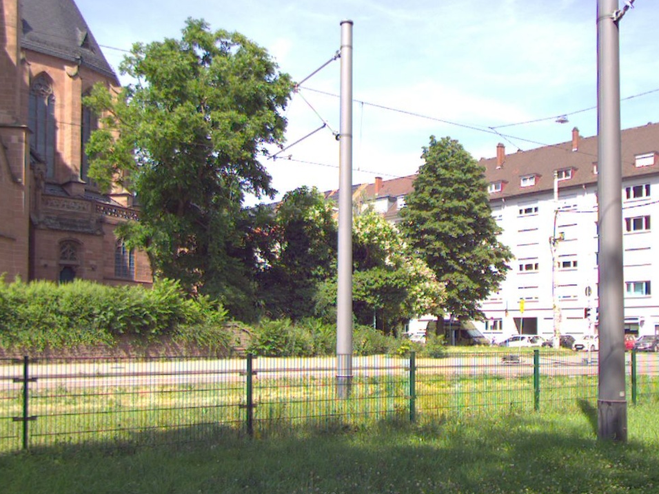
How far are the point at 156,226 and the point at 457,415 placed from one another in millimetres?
27637

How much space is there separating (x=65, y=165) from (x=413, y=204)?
26.2m

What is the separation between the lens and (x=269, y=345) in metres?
34.1

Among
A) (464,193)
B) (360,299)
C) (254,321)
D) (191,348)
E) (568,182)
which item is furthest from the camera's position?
(568,182)

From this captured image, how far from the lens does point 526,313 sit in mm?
73882

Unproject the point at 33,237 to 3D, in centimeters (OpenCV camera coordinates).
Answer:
(-1902, -54, 4401)

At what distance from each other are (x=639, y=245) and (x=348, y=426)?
197 feet

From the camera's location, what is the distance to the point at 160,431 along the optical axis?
27.8 ft

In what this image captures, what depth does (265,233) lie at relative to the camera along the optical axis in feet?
148

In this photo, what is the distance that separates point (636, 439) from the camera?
740cm

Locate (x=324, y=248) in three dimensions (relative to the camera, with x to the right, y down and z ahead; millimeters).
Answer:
(-313, 124, 41018)

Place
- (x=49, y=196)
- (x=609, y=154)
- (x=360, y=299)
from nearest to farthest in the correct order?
1. (x=609, y=154)
2. (x=360, y=299)
3. (x=49, y=196)

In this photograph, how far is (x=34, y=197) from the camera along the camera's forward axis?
44.9 m

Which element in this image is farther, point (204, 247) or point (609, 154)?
point (204, 247)

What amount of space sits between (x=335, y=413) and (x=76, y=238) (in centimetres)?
3947

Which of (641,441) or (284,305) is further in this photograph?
(284,305)

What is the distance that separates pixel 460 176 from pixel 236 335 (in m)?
26.8

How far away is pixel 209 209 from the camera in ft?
119

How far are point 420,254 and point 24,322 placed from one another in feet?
104

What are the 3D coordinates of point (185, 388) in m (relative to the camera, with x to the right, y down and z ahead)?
(-3.35, 3.16, 15.57)

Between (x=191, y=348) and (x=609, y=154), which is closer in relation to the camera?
(x=609, y=154)

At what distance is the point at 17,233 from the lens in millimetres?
36036

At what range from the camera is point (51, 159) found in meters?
50.6
